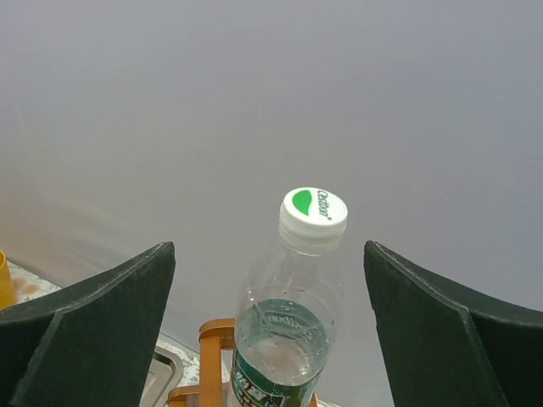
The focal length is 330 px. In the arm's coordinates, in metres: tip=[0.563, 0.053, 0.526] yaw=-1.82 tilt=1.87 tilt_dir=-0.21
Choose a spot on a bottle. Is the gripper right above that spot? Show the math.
Bottle: pixel (289, 307)
Going straight down, the gripper lands at: (251, 375)
Gap right in the picture ≈ 0.018 m
Gap up in the picture ≈ 0.014 m
Picture right, in the arm's axes = (cos(yaw), sin(yaw)) = (cos(-1.82), sin(-1.82)) = (-0.247, -0.969)
Picture up, in the arm's axes = (-sin(yaw), cos(yaw)) = (0.969, -0.247)
Move = gap right * picture right + gap up * picture up = 0.018 * (-0.247, -0.969) + 0.014 * (0.969, -0.247) = (0.009, -0.021) m
Target = tip + move = (0.563, 0.053) + (0.009, -0.021) = (0.572, 0.032) m
Length of the move = sqrt(0.009^2 + (-0.021)^2) = 0.023 m
Lined up (within 0.02 m)? 0.023 >= 0.02, so no
